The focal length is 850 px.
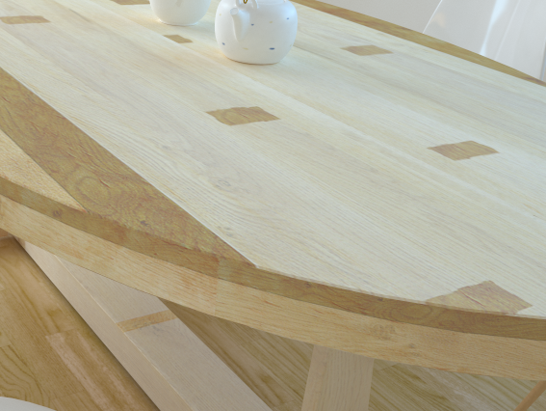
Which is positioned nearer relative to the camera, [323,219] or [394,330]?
[394,330]

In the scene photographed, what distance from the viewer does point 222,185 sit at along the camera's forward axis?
973mm

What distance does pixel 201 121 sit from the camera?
3.86 ft

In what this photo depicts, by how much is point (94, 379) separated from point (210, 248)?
1.08 metres

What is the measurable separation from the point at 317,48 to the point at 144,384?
2.51 ft

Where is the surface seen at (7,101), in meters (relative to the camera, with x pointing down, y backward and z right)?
(-0.14, -1.16, -0.37)

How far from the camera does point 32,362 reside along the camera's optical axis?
1837mm

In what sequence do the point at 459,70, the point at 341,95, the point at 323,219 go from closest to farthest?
the point at 323,219, the point at 341,95, the point at 459,70

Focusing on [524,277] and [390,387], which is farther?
[390,387]

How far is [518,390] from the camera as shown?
1963 millimetres

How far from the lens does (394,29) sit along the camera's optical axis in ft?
6.19

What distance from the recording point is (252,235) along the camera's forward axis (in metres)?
0.86

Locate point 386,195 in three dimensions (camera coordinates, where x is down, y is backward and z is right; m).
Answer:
(-0.01, -1.00, 0.13)

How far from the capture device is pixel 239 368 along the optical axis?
75.2 inches

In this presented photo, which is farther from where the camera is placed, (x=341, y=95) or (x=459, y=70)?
(x=459, y=70)

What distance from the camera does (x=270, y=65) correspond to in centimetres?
149

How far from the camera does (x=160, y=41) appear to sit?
157 cm

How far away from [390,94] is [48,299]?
3.55 feet

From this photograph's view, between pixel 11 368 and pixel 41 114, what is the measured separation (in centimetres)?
86

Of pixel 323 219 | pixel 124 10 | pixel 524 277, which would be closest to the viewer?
pixel 524 277

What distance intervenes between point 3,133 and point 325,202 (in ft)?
1.36

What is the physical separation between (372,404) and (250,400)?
12.7 inches

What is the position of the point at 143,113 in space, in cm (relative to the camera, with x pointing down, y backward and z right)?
(-13, -118, -18)
